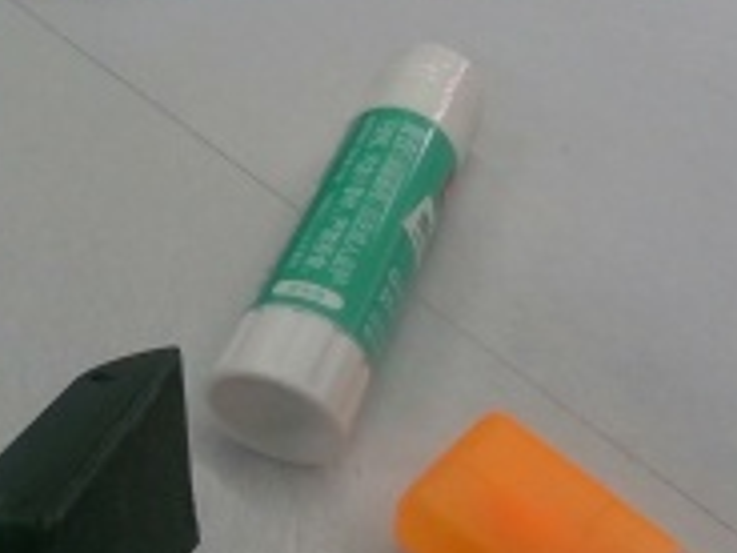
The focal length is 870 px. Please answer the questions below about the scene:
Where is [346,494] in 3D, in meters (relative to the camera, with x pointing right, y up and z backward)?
(-0.004, -0.038, -0.149)

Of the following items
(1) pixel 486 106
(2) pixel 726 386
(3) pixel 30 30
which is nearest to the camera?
(2) pixel 726 386

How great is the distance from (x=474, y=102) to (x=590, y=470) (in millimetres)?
86

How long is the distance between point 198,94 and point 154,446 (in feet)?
0.520

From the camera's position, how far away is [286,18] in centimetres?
25.3

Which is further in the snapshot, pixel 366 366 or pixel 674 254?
pixel 674 254

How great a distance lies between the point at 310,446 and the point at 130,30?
5.97 inches

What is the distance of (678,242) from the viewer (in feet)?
0.626

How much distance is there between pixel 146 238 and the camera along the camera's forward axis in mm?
193

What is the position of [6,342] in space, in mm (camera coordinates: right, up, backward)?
(-71, -13, -173)

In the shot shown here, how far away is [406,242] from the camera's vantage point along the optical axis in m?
0.163

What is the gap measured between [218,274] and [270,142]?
44mm

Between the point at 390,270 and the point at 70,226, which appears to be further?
the point at 70,226

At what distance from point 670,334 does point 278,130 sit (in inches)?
4.15

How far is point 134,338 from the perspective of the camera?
0.174 meters

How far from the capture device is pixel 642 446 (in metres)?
0.155

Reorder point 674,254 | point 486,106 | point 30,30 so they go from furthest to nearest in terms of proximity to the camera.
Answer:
point 30,30 > point 486,106 > point 674,254

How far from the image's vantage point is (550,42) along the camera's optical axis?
0.245 metres

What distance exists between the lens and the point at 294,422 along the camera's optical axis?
0.142 metres

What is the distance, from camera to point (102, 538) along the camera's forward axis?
0.072 meters

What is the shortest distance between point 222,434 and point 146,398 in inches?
2.98

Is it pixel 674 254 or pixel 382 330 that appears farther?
pixel 674 254

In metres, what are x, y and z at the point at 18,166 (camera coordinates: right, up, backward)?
(-0.082, 0.025, -0.210)
